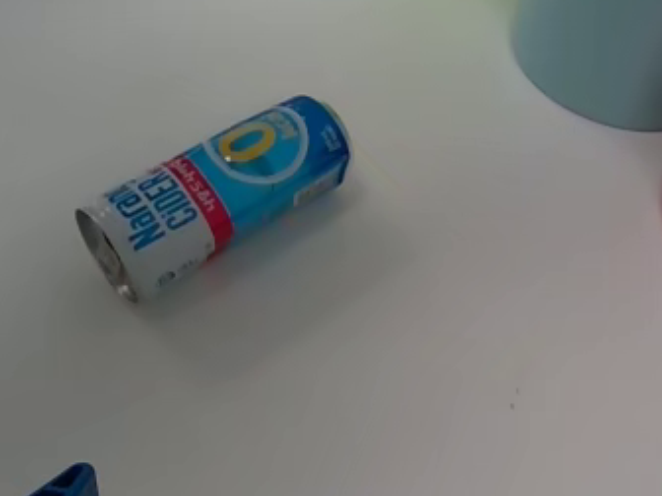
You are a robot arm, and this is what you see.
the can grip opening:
49 mm
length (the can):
138 mm
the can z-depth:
360 mm
